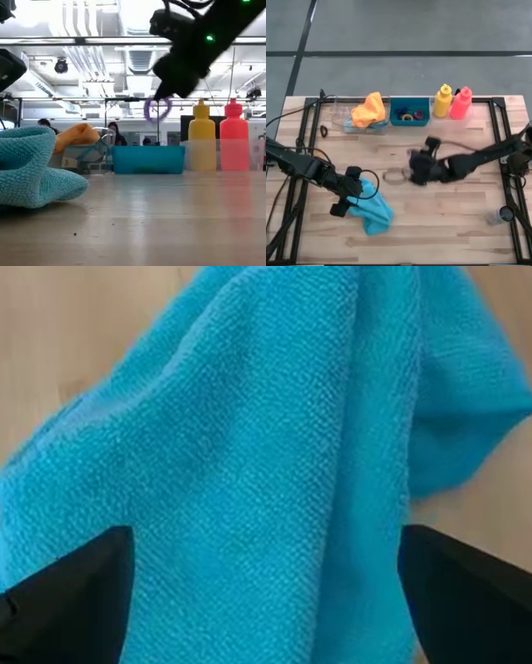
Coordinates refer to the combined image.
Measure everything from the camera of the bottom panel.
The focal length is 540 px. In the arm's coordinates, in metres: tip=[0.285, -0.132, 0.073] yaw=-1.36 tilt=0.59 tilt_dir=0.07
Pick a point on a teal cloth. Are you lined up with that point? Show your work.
Teal cloth: at (268, 482)
Spot straight below the gripper: (244, 556)
Error right in the image ≈ 0.007 m
Error up in the image ≈ 0.021 m
Image right, in the arm's axes = (cos(yaw), sin(yaw)) = (cos(-1.36), sin(-1.36)) = (0.209, -0.978)
Image up, in the arm's axes = (-sin(yaw), cos(yaw)) = (0.978, 0.209)
Move = error right * image right + error up * image up = 0.007 * (0.209, -0.978) + 0.021 * (0.978, 0.209) = (0.022, -0.002) m
Goal = tip + move = (0.285, -0.132) + (0.022, -0.002) = (0.307, -0.134) m
Distance to move = sqrt(0.022^2 + (-0.002)^2) = 0.022 m
Lined up (within 0.02 m)? 0.022 >= 0.02, so no
